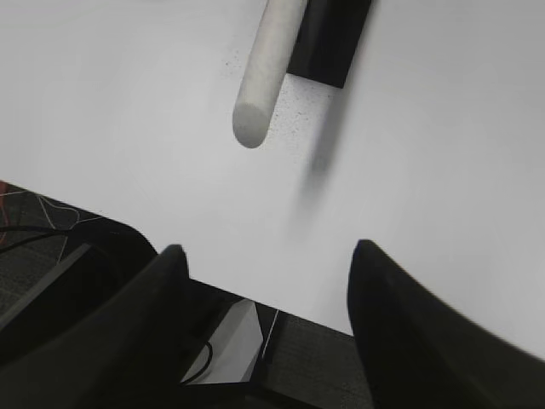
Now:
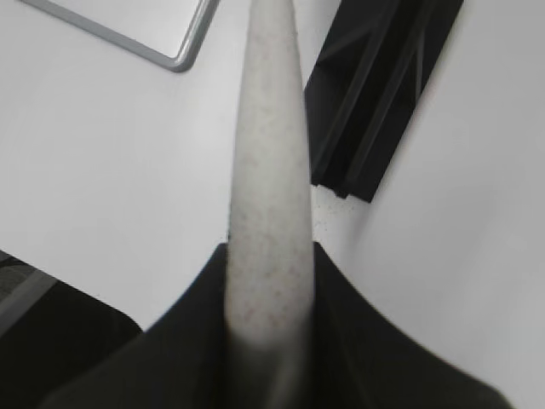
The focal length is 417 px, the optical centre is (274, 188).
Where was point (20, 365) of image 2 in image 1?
[19, 358]
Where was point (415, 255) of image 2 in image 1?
[387, 137]
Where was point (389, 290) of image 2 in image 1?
[367, 174]
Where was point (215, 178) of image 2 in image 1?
[197, 88]
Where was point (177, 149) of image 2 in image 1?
[160, 65]
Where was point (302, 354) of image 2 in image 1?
on the gripper
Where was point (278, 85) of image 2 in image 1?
out of view
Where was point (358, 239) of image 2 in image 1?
[334, 129]
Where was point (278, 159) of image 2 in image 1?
out of view
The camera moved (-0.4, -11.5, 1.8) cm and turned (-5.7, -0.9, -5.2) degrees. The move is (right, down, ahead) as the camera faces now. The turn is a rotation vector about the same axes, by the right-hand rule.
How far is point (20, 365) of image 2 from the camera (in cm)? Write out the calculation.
Match in image 1: (19, 358)
Lens distortion: small
With the camera's turn undone = (19, 358) rotated by (5.7, 0.9, 5.2) degrees = (24, 288)
Shift in y = 288 - 365 = -77 px
Pixels from centre = 288 - 188 = 100 px
Depth = (focal length * move down - pixels from centre * move ahead) / shift = (417 * (-11.5) - 100 * 1.8) / (-77) = (-4795.5 - 180) / (-77) = -4975.5 / (-77) = 64.6 cm
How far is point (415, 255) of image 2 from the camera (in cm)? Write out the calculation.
Match in image 1: (387, 137)
Lens distortion: small
With the camera's turn undone = (387, 137) rotated by (5.7, 0.9, 5.2) degrees = (402, 105)
Shift in y = 105 - 255 = -150 px
Pixels from centre = 105 - 188 = -83 px
Depth = (focal length * move down - pixels from centre * move ahead) / shift = (417 * (-11.5) - (-83) * 1.8) / (-150) = (-4795.5 - (-149.4)) / (-150) = -4646.1 / (-150) = 31.0 cm
